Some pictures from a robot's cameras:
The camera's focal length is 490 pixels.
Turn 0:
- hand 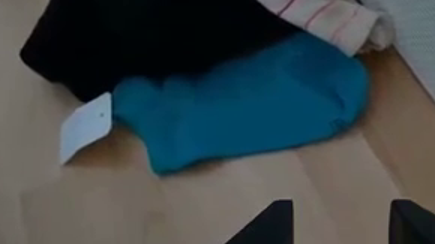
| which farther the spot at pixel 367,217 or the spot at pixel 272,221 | spot at pixel 367,217 |
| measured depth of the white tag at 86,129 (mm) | 344 |
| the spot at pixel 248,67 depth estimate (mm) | 342 |
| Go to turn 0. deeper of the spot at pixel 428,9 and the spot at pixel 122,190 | spot at pixel 122,190 |
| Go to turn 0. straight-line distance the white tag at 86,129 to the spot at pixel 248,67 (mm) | 117 |
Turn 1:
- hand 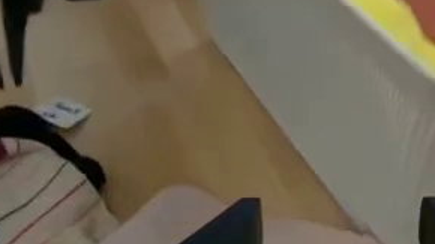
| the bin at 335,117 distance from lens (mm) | 307 |
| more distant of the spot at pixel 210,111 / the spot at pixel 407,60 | spot at pixel 210,111 |
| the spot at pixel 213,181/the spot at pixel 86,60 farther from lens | spot at pixel 86,60 |
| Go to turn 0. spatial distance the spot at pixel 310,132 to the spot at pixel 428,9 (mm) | 104 |
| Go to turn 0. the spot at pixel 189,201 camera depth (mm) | 309 |
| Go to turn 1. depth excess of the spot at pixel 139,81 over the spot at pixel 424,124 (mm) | 309 |
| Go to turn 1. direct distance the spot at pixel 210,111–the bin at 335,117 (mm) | 196 |
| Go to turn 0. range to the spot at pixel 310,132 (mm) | 309 |
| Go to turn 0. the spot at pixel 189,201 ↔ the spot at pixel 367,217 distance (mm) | 110 |
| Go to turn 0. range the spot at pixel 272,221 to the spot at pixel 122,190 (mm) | 247 |
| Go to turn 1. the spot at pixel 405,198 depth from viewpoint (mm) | 272 |
